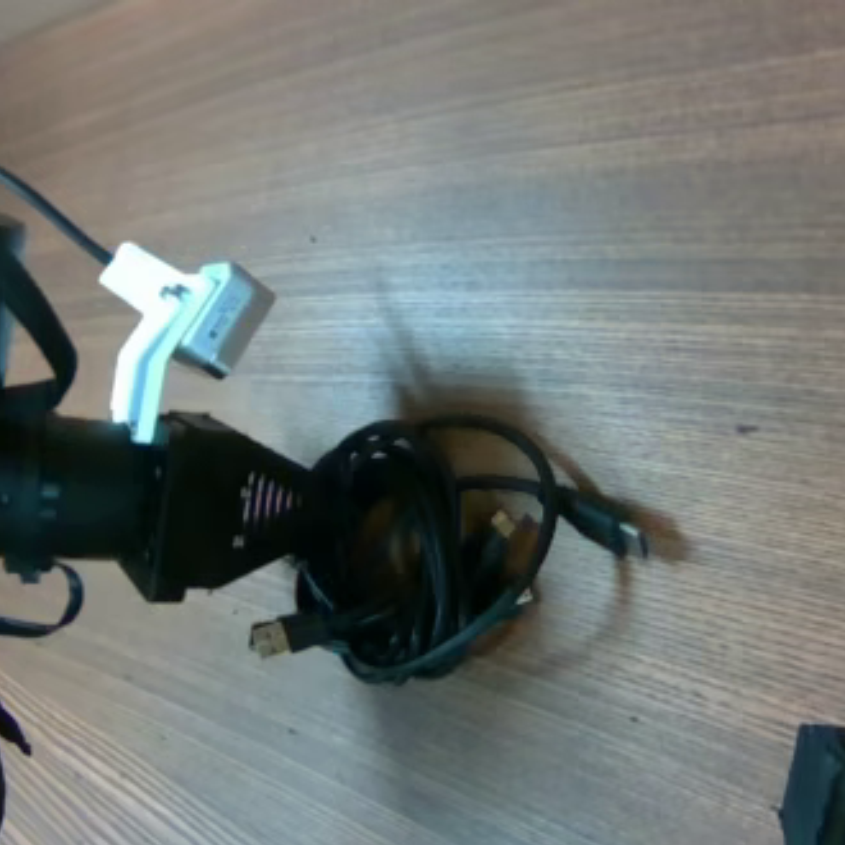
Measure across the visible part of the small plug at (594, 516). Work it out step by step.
Real size ≈ 3.9 cm
Opposite edges: (561, 496), (648, 549)
Size in the image = √((648 − 561)² + (549 − 496)²) = 102 px
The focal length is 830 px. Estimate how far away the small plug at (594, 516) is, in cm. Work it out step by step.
Distance = focal length × real size ÷ size in the image = 830 × 3.9 ÷ 102 = 31.7 cm
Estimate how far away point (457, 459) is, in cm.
36.7
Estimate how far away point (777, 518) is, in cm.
28.3
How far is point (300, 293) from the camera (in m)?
0.449
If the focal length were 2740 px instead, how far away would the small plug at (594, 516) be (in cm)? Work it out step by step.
Distance = focal length × real size ÷ size in the image = 2740 × 3.9 ÷ 102 = 104.8 cm
